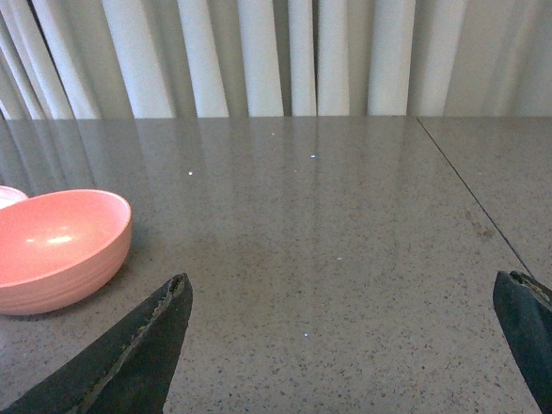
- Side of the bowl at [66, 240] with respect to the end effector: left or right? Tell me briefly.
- I'm going with left.
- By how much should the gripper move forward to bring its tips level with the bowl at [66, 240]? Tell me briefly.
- Close to 21.5 cm.
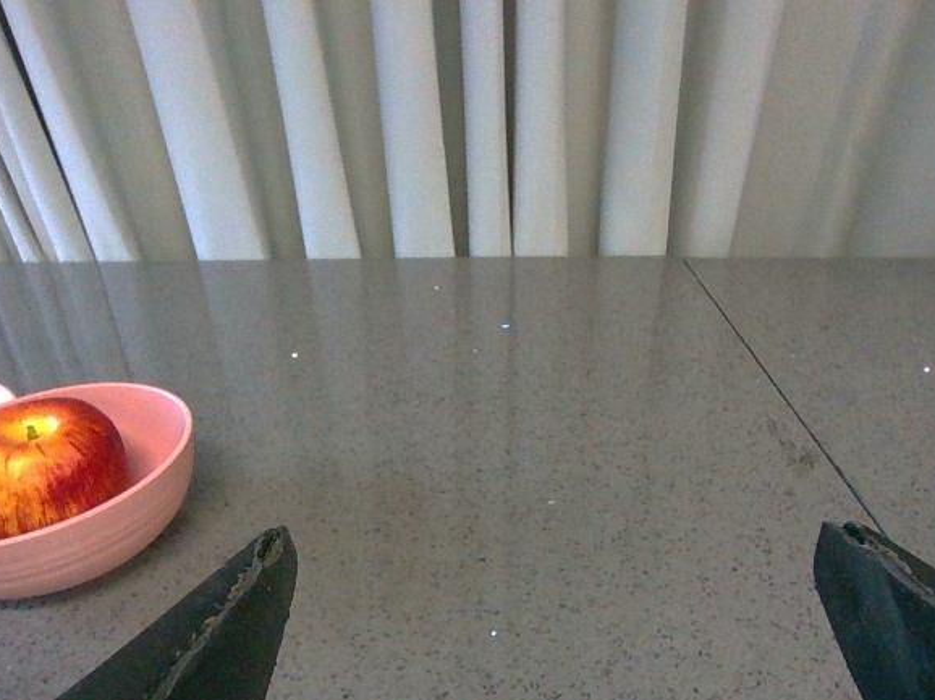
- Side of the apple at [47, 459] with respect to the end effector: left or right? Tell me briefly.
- I'm going with left.
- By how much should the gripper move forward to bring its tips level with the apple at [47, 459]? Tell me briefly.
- Close to 15.7 cm.
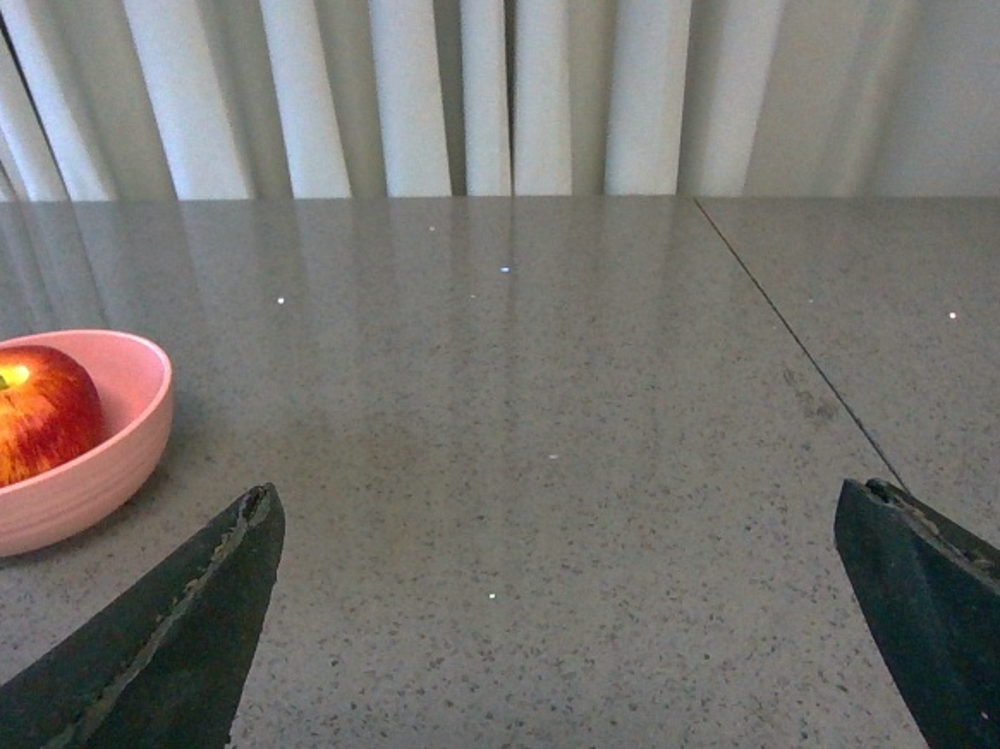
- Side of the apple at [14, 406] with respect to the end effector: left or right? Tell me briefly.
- I'm going with left.
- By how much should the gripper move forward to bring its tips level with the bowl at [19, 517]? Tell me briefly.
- Close to 11.5 cm.
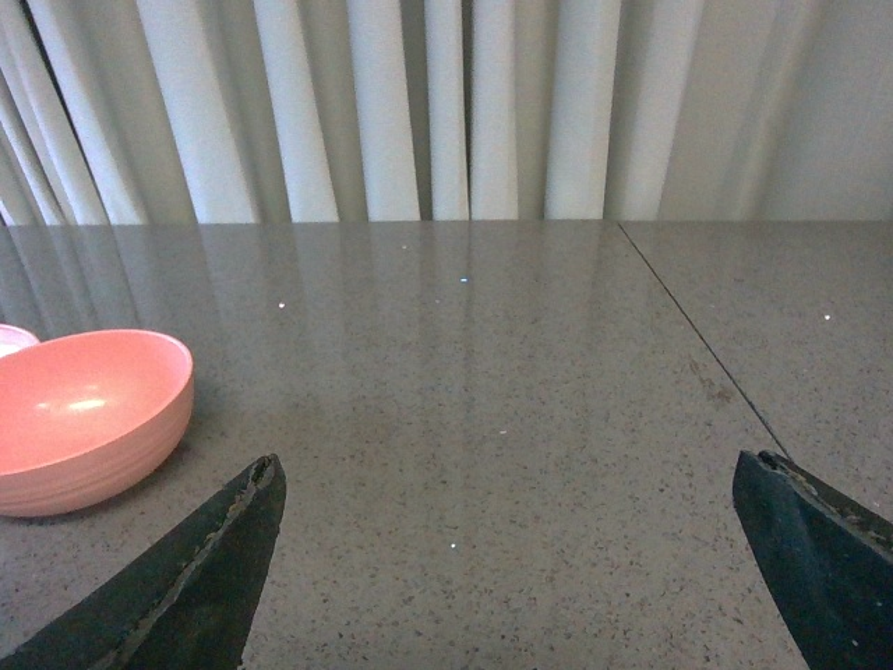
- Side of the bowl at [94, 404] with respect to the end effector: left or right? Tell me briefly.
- I'm going with left.
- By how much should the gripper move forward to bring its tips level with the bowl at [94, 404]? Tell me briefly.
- Close to 21.4 cm.
